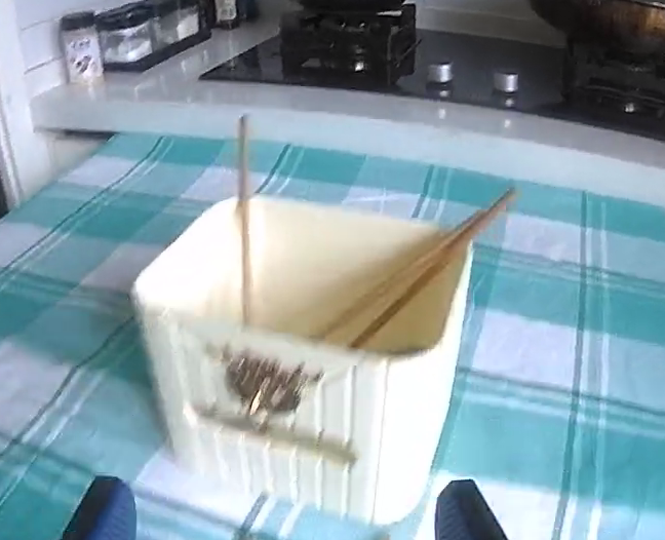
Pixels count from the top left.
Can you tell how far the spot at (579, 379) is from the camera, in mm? 435 mm.
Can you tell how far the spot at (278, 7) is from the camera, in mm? 1248 mm.
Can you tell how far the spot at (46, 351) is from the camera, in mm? 456 mm.
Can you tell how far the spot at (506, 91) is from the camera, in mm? 777 mm.
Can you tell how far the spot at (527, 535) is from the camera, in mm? 326 mm.
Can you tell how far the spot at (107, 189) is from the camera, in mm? 699 mm.
